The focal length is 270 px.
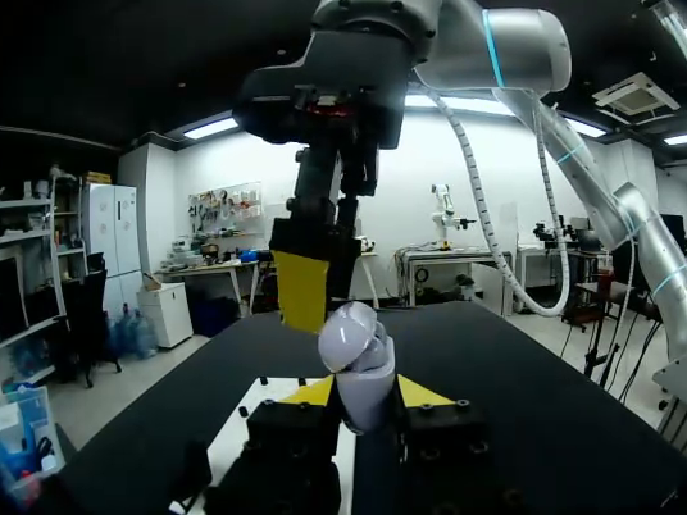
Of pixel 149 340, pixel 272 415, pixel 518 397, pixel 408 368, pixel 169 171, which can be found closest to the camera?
pixel 272 415

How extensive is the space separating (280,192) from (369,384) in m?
3.360

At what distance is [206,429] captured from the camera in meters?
0.256

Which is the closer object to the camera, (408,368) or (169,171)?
(408,368)

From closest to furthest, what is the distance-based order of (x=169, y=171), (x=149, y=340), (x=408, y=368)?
1. (x=408, y=368)
2. (x=149, y=340)
3. (x=169, y=171)

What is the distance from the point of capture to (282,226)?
10.1 cm

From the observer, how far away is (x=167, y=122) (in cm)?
282.6

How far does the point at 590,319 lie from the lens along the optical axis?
192.5cm

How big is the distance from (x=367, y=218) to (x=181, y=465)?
3057 millimetres

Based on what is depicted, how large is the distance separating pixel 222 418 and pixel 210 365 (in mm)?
180

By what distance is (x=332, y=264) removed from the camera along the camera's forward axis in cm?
10.5

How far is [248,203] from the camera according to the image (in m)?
3.250

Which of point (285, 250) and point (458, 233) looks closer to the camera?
point (285, 250)

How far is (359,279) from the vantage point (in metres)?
3.211

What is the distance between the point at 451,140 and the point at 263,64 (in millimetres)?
2528

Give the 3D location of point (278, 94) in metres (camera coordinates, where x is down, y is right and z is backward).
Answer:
(-0.094, -0.039, -0.132)

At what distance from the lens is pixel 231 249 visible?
3315 mm

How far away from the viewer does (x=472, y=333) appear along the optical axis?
19.49 inches

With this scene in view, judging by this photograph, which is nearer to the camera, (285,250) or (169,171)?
(285,250)

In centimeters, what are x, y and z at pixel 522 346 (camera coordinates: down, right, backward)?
(16.1, 32.6, -39.8)

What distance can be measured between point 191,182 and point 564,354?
471.6 cm

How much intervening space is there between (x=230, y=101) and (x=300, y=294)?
3574mm

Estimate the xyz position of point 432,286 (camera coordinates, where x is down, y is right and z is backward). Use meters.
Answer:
(0.333, 1.041, -3.039)
